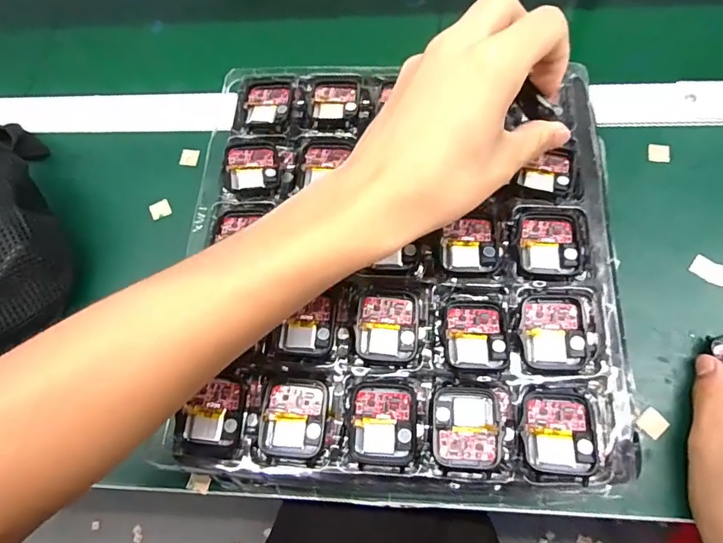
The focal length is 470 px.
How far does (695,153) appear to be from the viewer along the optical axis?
37.4 cm

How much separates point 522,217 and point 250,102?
0.703 feet

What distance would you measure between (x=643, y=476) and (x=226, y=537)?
91.0cm

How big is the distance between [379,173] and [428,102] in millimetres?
41

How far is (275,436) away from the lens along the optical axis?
26.8 centimetres

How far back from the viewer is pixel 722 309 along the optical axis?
0.33 m

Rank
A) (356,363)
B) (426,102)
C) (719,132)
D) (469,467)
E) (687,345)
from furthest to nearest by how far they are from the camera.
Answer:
(719,132)
(687,345)
(356,363)
(469,467)
(426,102)

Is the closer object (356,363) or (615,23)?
(356,363)

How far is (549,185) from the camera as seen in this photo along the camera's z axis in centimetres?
29.9

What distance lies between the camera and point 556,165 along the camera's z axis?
0.31 m

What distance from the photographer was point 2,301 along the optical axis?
13.06 inches

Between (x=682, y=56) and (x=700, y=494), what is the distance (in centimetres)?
39.3

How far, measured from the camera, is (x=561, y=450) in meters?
0.25

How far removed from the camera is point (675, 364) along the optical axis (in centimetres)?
32.2

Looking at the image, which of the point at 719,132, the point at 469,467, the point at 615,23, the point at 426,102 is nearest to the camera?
the point at 426,102

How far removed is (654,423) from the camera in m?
0.31

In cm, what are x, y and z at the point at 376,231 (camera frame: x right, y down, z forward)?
(0.7, -1.9, 22.0)

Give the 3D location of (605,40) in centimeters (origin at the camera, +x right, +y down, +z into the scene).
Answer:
(24.7, -23.3, 46.6)

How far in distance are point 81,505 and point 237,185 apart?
100.0 centimetres

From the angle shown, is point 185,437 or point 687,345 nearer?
point 185,437

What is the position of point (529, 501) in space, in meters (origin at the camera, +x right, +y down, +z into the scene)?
(0.110, 0.149, 0.302)

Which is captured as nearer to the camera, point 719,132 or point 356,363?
point 356,363

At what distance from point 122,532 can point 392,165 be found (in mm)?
1084
